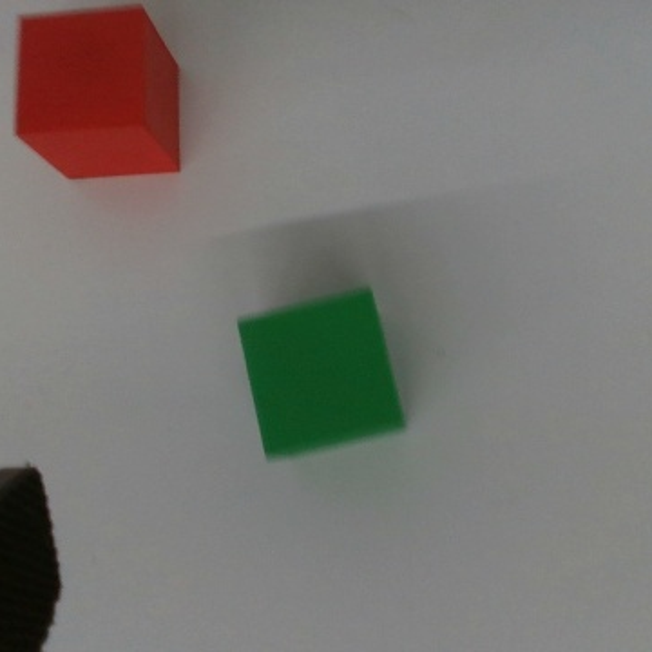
### In a 1x2 grid whose cells are indexed by increasing x, which cell contains the red cube near (98, 91), column 1 or column 0?
Options: column 1 | column 0
column 0

### In Hebrew reading order, which of the green cube near (321, 370) or the red cube near (98, 91) would be read last?
Options: the red cube | the green cube
the red cube

